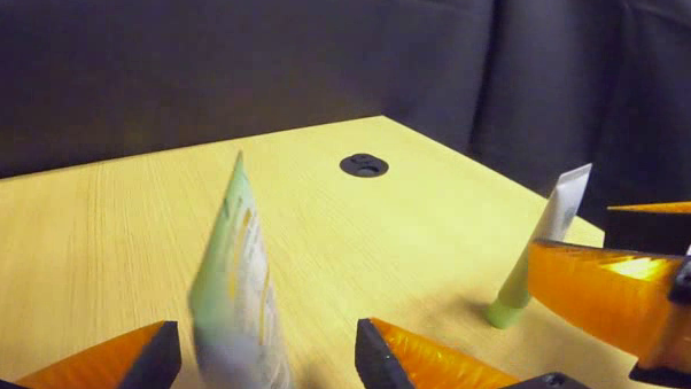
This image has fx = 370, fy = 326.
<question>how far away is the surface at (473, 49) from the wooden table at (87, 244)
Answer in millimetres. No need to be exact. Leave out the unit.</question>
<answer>640</answer>
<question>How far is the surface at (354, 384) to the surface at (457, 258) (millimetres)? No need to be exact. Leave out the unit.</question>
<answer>150</answer>
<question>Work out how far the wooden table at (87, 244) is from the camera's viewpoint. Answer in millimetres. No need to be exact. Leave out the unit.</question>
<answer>245</answer>
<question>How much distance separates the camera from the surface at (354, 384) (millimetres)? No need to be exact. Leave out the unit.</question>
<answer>179</answer>
